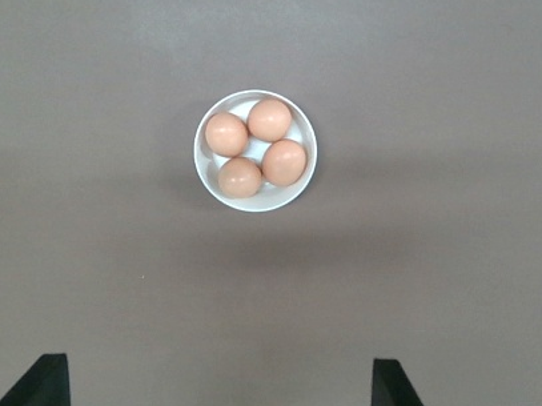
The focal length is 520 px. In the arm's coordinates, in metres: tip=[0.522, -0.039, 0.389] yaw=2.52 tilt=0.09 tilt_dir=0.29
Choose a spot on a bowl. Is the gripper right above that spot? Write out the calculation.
Bowl: pixel (272, 197)
Where the gripper would land: (264, 174)
Gap right in the picture ≈ 0.007 m
Gap up in the picture ≈ -0.024 m
Picture right, in the arm's axes = (cos(yaw), sin(yaw)) = (cos(2.52), sin(2.52)) = (-0.813, 0.582)
Picture up, in the arm's axes = (-sin(yaw), cos(yaw)) = (-0.582, -0.813)
Move = gap right * picture right + gap up * picture up = 0.007 * (-0.813, 0.582) + (-0.024) * (-0.582, -0.813) = (0.008, 0.024) m
Target = tip + move = (0.522, -0.039) + (0.008, 0.024) = (0.530, -0.015) m
Distance to move = sqrt(0.008^2 + 0.024^2) = 0.025 m
Lined up (within 0.02 m)? 0.025 >= 0.02, so no
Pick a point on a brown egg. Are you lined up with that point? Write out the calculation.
Brown egg: pixel (284, 164)
Where the gripper would land: (264, 174)
Gap right in the picture ≈ 0.020 m
Gap up in the picture ≈ 0.012 m
Picture right, in the arm's axes = (cos(yaw), sin(yaw)) = (cos(2.52), sin(2.52)) = (-0.813, 0.582)
Picture up, in the arm's axes = (-sin(yaw), cos(yaw)) = (-0.582, -0.813)
Move = gap right * picture right + gap up * picture up = 0.020 * (-0.813, 0.582) + 0.012 * (-0.582, -0.813) = (-0.023, 0.002) m
Target = tip + move = (0.522, -0.039) + (-0.023, 0.002) = (0.499, -0.037) m
Distance to move = sqrt((-0.023)^2 + 0.002^2) = 0.023 m
Lined up (within 0.02 m)? 0.023 >= 0.02, so no
